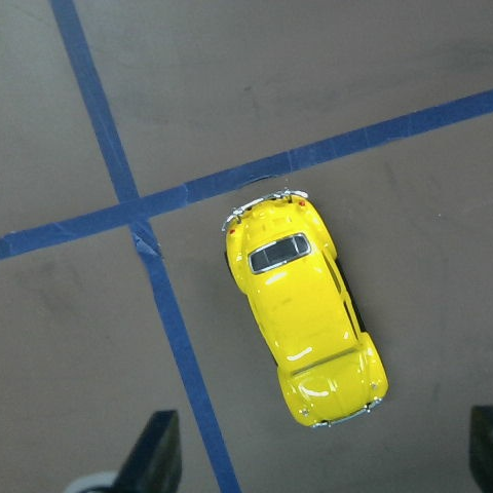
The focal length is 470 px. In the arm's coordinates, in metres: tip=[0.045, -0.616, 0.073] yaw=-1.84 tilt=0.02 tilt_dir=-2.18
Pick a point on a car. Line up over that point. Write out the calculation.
Car: at (280, 252)
Where the gripper would land: (312, 371)
Gap right in the image ≈ -0.014 m
Gap up in the image ≈ 0.053 m
Image right, in the arm's axes = (cos(yaw), sin(yaw)) = (cos(-1.84), sin(-1.84)) = (-0.266, -0.964)
Image up, in the arm's axes = (-sin(yaw), cos(yaw)) = (0.964, -0.266)
Move = gap right × image right + gap up × image up = -0.014 × (-0.266, -0.964) + 0.053 × (0.964, -0.266) = (0.055, -0.001) m
Target = tip + move = (0.045, -0.616) + (0.055, -0.001) = (0.100, -0.617) m
Distance to move = √(0.055² + (-0.001)²) = 0.055 m
Lined up to begin with (within 0.02 m)? 0.055 ≥ 0.02, so no
